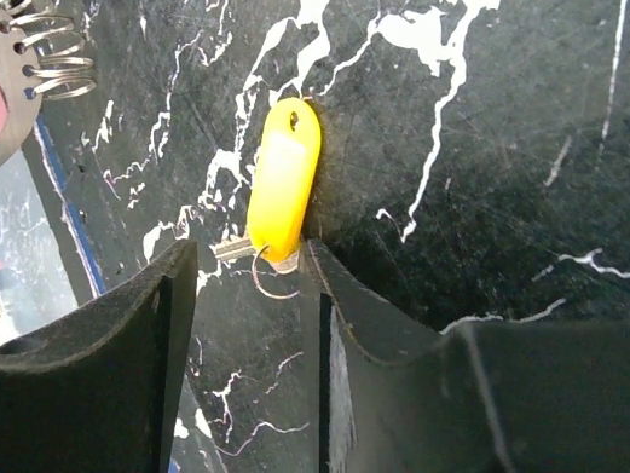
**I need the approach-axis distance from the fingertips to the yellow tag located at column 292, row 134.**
0.8 inches

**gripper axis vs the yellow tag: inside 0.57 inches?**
no

